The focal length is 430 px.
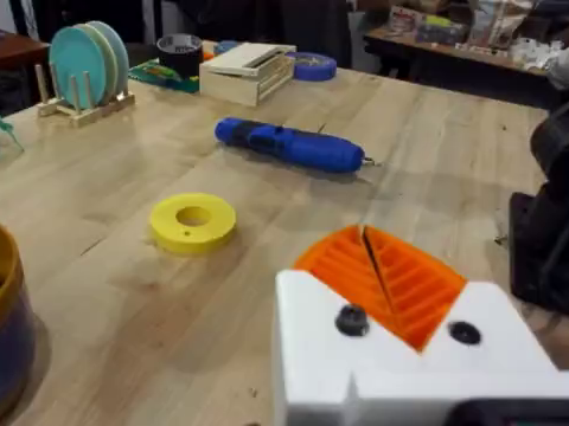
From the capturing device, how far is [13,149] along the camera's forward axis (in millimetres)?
549

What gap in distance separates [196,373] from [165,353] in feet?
0.099

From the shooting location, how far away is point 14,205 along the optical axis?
0.453 metres

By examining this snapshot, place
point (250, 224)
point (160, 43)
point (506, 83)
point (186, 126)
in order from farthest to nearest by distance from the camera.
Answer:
point (506, 83)
point (160, 43)
point (186, 126)
point (250, 224)

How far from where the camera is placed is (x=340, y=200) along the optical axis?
523 millimetres

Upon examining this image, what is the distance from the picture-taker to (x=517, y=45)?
1.685m

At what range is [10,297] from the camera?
0.239m

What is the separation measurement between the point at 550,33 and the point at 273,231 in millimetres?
1748

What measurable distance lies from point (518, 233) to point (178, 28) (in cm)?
196.2

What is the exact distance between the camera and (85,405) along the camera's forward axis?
0.930ft

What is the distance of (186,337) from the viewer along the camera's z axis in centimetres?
33.7

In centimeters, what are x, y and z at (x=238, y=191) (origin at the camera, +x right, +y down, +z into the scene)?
(-5.5, -2.6, 52.0)

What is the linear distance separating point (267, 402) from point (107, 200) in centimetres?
29.7

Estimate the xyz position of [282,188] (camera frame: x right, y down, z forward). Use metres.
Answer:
(-0.003, -0.030, 0.534)

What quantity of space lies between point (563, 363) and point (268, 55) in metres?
0.666

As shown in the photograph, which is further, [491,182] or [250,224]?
[491,182]

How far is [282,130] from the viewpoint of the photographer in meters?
0.578

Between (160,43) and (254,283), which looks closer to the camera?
(254,283)

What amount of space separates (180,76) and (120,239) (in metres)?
0.457

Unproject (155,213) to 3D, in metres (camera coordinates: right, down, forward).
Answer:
(-0.133, 0.001, 0.440)

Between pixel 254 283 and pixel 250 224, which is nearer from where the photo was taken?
pixel 254 283

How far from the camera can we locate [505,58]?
5.380 ft

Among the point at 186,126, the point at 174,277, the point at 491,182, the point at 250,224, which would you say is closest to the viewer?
the point at 174,277
